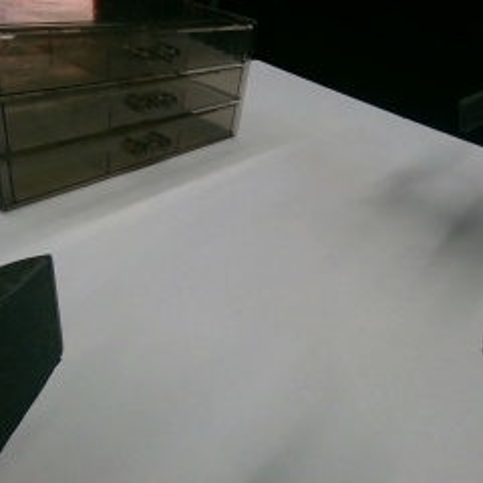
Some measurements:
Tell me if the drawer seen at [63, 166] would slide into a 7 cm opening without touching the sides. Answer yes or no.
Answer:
Yes.
